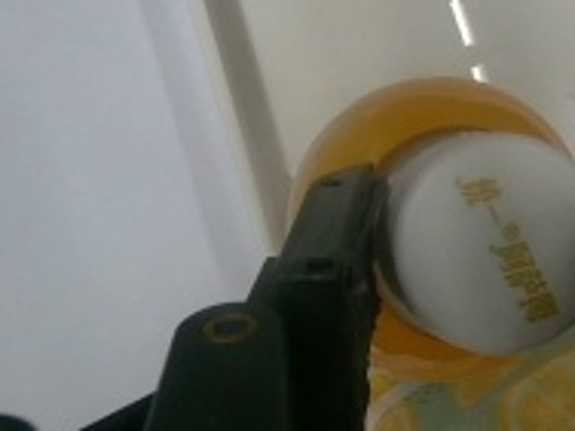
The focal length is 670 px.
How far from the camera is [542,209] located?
84 mm

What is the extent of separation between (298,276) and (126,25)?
0.198 m

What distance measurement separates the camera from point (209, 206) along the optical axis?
9.88 inches

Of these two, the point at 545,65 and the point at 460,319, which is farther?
the point at 545,65

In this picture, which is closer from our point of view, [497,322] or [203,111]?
[497,322]

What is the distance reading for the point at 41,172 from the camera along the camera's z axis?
9.80 inches

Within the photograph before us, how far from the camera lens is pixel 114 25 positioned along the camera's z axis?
24.9 centimetres

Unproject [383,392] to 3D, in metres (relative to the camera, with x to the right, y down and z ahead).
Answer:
(0.030, 0.055, 0.207)

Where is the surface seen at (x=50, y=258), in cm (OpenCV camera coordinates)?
(-8.0, 1.4, 24.9)

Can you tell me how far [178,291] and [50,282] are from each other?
43mm

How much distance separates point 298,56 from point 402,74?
0.130 ft

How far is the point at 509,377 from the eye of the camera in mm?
187

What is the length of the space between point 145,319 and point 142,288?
0.011 m

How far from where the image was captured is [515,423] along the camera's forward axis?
0.179 m

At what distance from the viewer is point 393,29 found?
24.9 centimetres

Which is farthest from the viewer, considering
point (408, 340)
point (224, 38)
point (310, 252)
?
point (224, 38)

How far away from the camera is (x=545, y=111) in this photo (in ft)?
0.824

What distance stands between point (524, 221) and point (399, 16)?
0.600 ft

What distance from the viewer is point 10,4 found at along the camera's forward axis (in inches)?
9.76

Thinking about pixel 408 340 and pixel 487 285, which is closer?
pixel 487 285

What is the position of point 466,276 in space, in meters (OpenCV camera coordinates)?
(0.023, 0.008, 0.085)

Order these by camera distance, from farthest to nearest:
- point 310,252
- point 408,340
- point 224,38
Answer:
point 224,38 → point 408,340 → point 310,252

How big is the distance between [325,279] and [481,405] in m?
0.130
